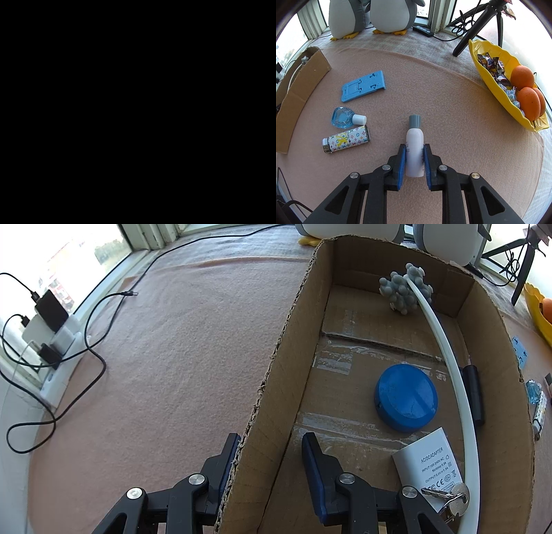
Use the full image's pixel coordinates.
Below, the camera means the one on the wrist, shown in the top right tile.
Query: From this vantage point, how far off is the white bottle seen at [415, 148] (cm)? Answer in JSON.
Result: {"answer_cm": 11.1}
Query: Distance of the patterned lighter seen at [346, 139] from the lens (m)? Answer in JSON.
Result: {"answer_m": 0.119}
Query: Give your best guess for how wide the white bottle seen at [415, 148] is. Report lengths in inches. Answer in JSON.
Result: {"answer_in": 0.8}
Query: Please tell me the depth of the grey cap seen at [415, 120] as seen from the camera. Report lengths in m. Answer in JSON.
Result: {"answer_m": 0.129}
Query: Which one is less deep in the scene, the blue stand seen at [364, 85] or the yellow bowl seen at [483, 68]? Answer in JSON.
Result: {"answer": "yellow bowl"}
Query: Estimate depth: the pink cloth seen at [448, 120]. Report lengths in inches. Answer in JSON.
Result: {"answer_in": 5.7}
